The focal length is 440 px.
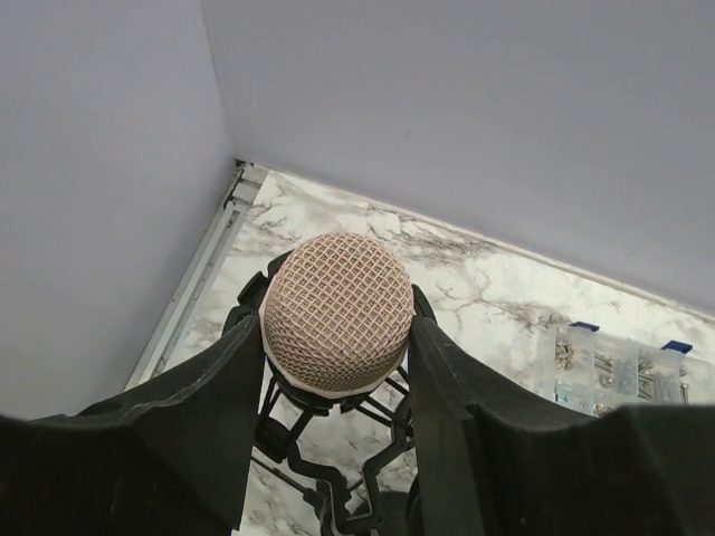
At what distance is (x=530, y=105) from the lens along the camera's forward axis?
1.265ft

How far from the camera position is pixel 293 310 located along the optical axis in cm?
12.6

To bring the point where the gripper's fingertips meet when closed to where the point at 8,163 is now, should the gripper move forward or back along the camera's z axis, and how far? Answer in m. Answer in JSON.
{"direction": "forward", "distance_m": 0.102}

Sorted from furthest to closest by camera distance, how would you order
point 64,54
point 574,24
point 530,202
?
point 530,202
point 574,24
point 64,54

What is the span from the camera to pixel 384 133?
0.472m

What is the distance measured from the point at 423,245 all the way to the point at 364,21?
0.900ft

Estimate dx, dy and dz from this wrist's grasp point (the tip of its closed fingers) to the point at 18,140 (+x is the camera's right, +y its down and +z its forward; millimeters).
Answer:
(-193, -96, 103)

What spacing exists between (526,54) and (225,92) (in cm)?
31.7

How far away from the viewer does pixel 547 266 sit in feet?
1.875

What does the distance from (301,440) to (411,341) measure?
368 mm

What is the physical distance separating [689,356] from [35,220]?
69.6cm

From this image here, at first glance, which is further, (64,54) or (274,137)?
(274,137)

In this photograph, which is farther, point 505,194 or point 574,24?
point 505,194

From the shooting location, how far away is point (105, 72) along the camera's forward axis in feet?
0.995

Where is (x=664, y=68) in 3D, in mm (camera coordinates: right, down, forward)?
(226, -152, 322)

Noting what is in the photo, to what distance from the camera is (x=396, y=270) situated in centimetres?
13.5

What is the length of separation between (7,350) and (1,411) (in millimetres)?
49

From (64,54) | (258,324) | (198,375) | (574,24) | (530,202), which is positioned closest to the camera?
(198,375)

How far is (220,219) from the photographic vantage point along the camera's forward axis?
21.75 inches

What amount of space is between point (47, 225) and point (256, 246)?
24.9 centimetres

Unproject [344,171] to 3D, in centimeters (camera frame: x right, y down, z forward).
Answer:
(-2.0, -12.9, 55.4)

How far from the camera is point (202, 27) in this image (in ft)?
1.337

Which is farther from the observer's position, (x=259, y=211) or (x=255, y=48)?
(x=259, y=211)

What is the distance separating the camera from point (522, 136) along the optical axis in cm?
41.8

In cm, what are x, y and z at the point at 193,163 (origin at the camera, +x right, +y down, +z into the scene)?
(-18.2, -12.0, 47.6)

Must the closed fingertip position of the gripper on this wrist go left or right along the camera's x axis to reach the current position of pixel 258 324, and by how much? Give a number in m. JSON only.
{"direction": "left", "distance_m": 0.024}

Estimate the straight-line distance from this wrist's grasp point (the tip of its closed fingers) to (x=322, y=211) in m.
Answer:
0.423
